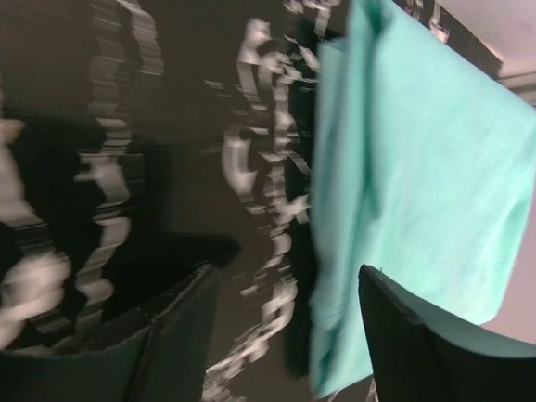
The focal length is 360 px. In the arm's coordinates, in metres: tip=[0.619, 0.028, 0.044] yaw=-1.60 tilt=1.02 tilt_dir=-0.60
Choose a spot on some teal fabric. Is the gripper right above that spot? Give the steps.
Teal fabric: at (427, 150)
Spot straight below the gripper: (247, 265)
Offset right in the image ≈ 0.101 m
Offset up in the image ≈ 0.058 m
Image right, in the arm's axes = (cos(yaw), sin(yaw)) = (cos(-1.60), sin(-1.60)) = (-0.029, -1.000)
Image up, in the arm's axes = (-sin(yaw), cos(yaw)) = (1.000, -0.029)
Move = offset right · image right + offset up · image up = 0.101 · (-0.029, -1.000) + 0.058 · (1.000, -0.029) = (0.055, -0.103) m
New position = tip + move = (0.619, 0.028) + (0.055, -0.103) = (0.674, -0.075) m
Distance to move = √(0.055² + (-0.103)²) = 0.117 m
Lined up (within 0.02 m)? 0.117 ≥ 0.02, so no
